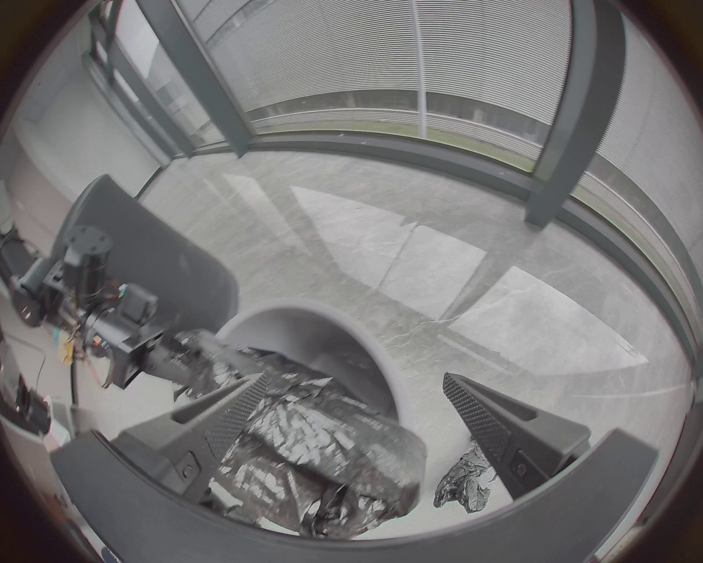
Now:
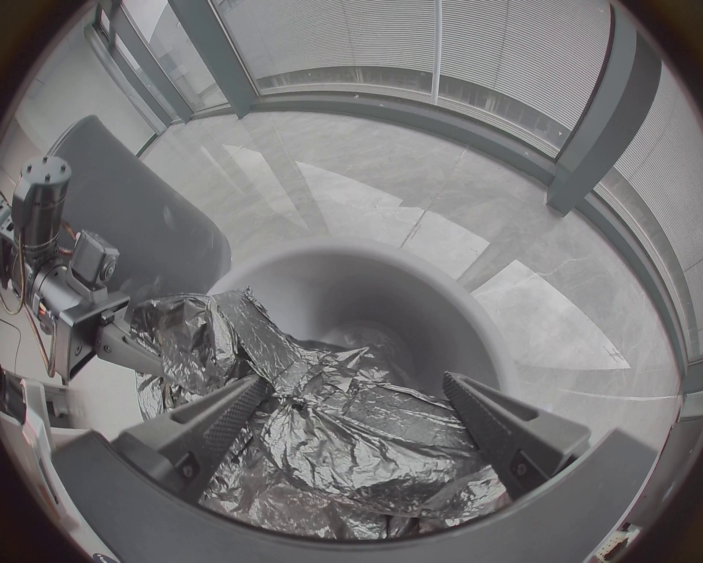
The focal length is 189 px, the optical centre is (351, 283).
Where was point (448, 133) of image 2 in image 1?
[427, 163]
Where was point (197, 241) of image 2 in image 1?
[209, 282]
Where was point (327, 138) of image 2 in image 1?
[318, 179]
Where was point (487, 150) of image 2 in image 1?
[464, 174]
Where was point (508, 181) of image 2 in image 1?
[485, 204]
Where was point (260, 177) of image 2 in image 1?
[261, 218]
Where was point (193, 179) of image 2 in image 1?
[200, 217]
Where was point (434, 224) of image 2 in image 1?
[412, 256]
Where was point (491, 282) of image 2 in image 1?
[468, 304]
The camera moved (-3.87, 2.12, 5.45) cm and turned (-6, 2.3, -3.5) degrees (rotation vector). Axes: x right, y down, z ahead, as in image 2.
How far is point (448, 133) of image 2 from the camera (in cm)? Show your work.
In image 1: (427, 163)
Lens distortion: too large to triangulate
Estimated depth ≈ 41.9 cm
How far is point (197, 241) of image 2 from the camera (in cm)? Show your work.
In image 1: (209, 282)
Lens distortion: too large to triangulate
Estimated depth ≈ 30.0 cm
